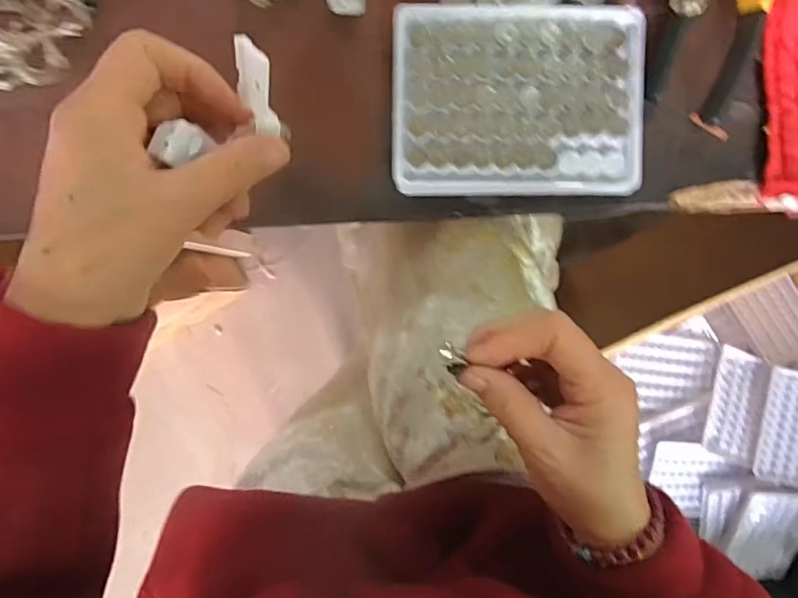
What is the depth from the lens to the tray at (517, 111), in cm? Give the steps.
Opposite edges: (391, 100), (644, 100)
Real size parallel to the image plane ~ 13.7 cm
Apparent size = 644 - 391 = 253 px
Focal length ~ 550 px
Depth = focal length * real size / apparent size = 550 * 13.7 / 253 = 29.8 cm
